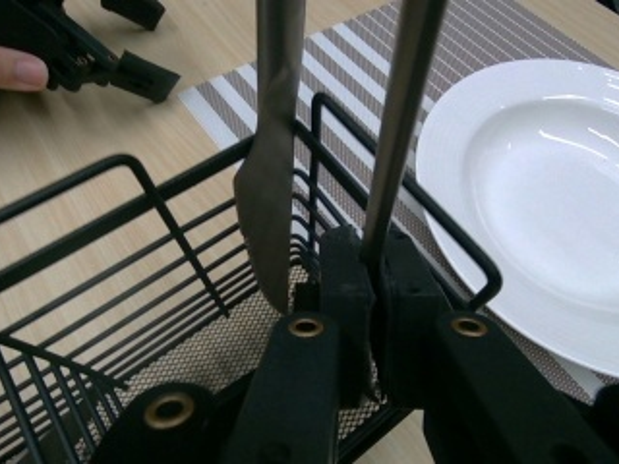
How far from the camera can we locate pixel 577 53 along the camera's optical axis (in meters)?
0.336

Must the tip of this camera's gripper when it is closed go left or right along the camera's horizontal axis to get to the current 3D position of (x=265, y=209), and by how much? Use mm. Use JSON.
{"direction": "left", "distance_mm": 27}

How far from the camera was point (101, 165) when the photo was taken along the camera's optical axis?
7.6 centimetres

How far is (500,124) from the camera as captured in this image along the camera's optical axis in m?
0.269

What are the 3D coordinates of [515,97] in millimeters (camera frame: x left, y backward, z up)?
(-135, -270, 88)

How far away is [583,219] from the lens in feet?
0.821

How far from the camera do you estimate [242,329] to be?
0.223m

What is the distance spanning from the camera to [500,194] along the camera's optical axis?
0.258m

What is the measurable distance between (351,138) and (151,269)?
0.153 meters

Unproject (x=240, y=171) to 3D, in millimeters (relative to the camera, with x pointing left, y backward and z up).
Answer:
(20, -124, 18)

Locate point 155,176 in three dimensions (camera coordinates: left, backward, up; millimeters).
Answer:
(97, -270, 35)

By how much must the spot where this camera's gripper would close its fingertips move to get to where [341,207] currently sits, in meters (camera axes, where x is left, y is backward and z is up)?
(-0.007, -0.148, 0.021)

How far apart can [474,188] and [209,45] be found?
0.229 m

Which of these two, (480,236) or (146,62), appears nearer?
(480,236)

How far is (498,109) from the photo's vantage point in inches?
10.49

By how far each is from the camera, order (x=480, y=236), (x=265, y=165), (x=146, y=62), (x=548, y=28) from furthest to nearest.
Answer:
(x=548, y=28), (x=146, y=62), (x=480, y=236), (x=265, y=165)

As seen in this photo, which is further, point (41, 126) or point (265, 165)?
point (41, 126)

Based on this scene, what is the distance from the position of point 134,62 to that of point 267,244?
0.187 m

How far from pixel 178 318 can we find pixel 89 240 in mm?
115

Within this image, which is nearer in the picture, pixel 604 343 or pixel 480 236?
pixel 604 343

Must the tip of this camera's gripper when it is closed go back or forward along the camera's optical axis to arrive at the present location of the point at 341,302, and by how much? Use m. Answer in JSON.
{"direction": "back", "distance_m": 0.038}

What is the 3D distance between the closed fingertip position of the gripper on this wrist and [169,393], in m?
0.064

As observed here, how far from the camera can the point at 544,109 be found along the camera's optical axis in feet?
0.899

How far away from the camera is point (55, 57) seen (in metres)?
0.245

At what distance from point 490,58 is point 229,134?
0.706 feet

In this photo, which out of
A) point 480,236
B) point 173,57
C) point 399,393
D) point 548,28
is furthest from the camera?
point 548,28

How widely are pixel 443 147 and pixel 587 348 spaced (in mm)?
128
